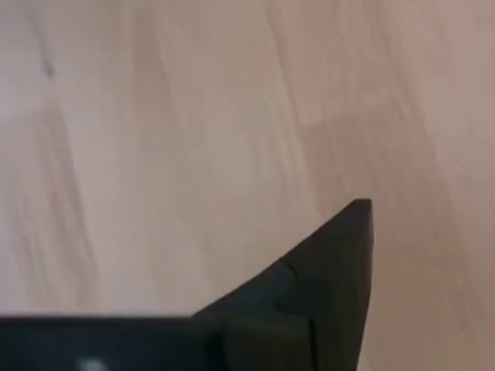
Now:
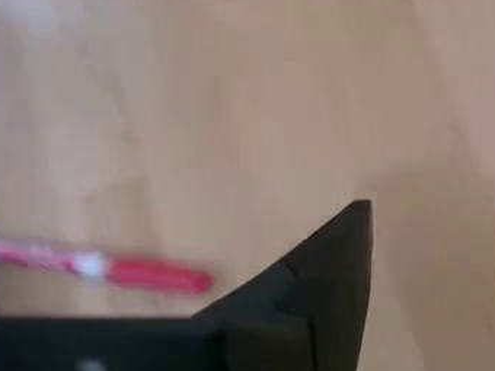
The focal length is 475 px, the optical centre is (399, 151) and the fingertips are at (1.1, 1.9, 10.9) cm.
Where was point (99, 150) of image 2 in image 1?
[11, 83]
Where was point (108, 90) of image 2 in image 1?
[25, 19]
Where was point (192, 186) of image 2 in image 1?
[115, 129]
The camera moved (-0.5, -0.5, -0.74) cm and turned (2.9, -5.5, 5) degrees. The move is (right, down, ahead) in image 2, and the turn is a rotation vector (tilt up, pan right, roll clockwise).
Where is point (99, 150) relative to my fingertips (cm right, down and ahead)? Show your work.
Match in image 1: (11, 83)
Lens distortion: small, but the parallax is too slight for a reliable depth
Depth by eye ≈ 22.5 cm
Right of the camera ≈ -14.4 cm
Down from the camera ≈ 0.0 cm
Offset = (right, down, depth) - fingertips = (-14.4, 0.0, 22.5) - (1.1, 1.9, 10.9) = (-15.5, -1.9, 11.6) cm
If I closed now, would that point be between the fingertips? no
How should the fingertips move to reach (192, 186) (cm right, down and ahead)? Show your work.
Match in image 1: (115, 129)
Lens distortion: small, but the parallax is too slight for a reliable depth
Depth by eye ≈ 21.4 cm
Right of the camera = (x - centre x) · depth / focal length = (192 - 399) · 21.4 / 475 = -9.3 cm
Down from the camera = (y - centre y) · depth / focal length = (186 - 151) · 21.4 / 475 = 1.6 cm
Offset = (right, down, depth) - fingertips = (-9.3, 1.6, 21.4) - (1.1, 1.9, 10.9) = (-10.4, -0.3, 10.5) cm
If I closed now, would that point be between the fingertips? no
